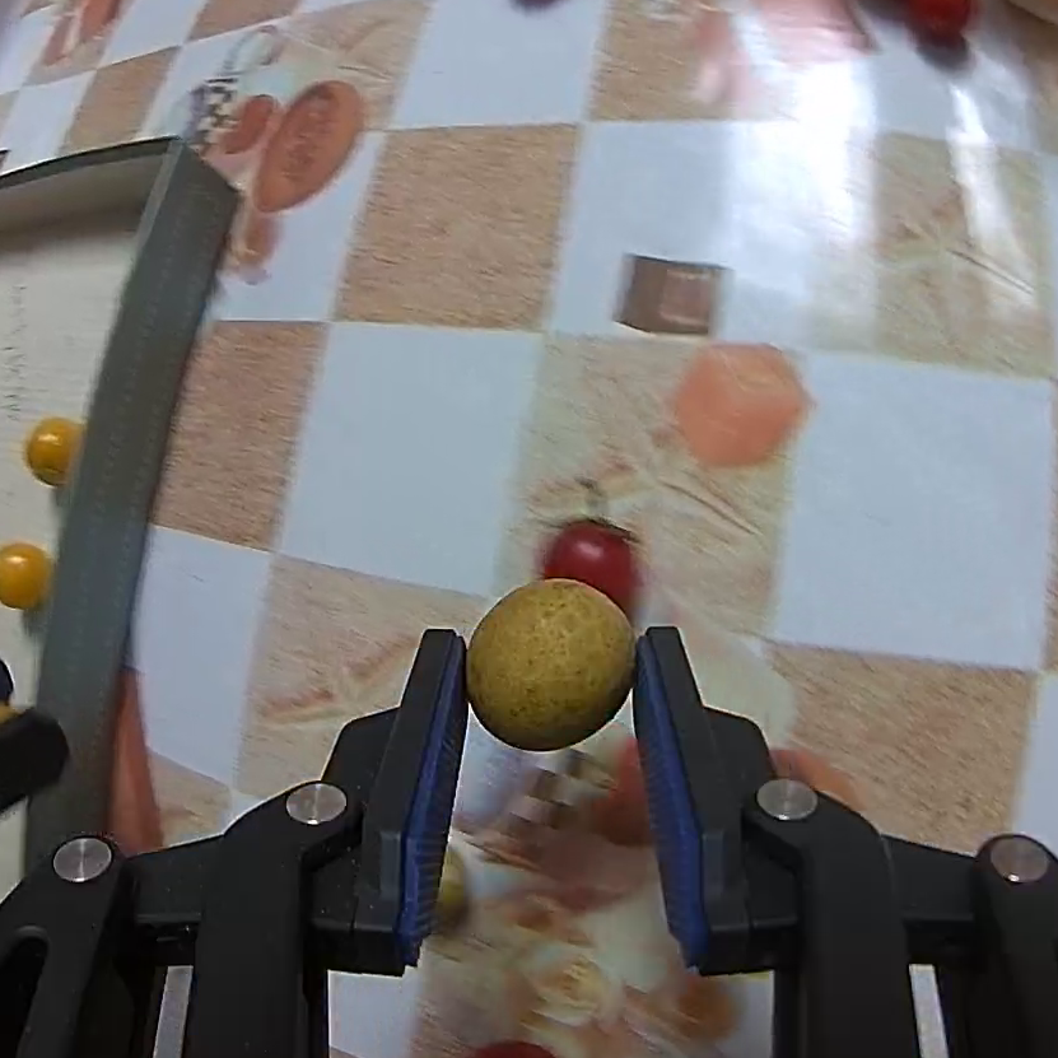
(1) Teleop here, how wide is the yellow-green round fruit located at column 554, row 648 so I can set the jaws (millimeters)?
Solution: about 24 mm
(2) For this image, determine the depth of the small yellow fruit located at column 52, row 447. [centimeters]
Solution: about 20.8 cm
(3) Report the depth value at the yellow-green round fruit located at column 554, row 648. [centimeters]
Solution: about 10.9 cm
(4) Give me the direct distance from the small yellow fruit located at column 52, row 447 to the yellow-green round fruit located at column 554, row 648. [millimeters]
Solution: about 185 mm
